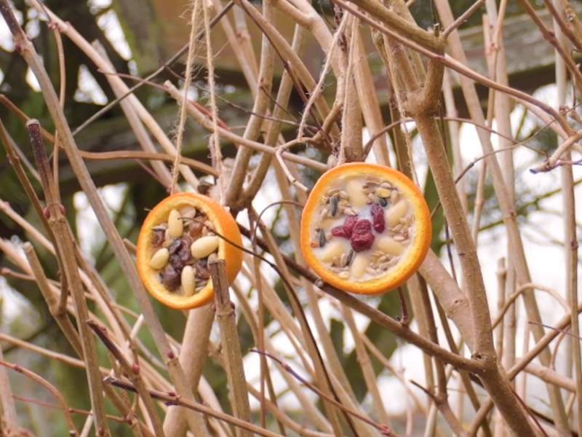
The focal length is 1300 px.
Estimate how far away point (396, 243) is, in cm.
70.5
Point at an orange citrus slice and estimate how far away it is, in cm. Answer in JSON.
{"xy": [364, 228], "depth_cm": 72.0}
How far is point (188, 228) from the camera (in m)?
0.775
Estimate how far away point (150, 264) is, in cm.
77.1
